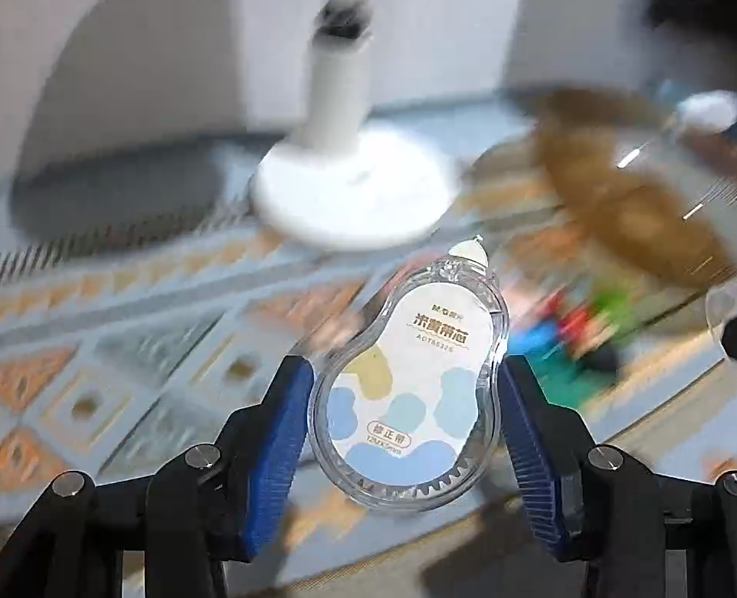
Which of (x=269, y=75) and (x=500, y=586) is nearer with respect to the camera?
(x=500, y=586)

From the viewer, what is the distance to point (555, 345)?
26.1 centimetres

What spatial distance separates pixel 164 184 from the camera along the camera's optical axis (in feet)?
1.18

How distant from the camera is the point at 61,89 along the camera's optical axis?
0.30 metres

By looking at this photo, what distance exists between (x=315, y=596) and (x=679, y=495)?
0.18m

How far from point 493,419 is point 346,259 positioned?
8.50 inches

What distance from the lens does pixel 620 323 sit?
28.7cm

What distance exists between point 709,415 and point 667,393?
0.122 feet

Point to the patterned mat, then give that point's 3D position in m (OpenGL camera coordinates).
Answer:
(123, 348), at (-0.150, -0.033, -0.262)

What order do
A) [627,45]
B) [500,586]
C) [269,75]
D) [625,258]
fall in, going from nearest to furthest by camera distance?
1. [500,586]
2. [625,258]
3. [269,75]
4. [627,45]

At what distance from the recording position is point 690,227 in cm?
38.1

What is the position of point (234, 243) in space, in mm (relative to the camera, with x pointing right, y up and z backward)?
(-96, 38, -325)

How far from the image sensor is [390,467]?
0.12 m

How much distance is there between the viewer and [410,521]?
0.21 metres

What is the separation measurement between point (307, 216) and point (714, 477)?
32.7 cm

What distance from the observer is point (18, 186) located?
337 millimetres

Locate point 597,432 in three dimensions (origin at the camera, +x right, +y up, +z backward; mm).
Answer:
(131, -81, -246)

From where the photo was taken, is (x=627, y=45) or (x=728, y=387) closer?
(x=728, y=387)
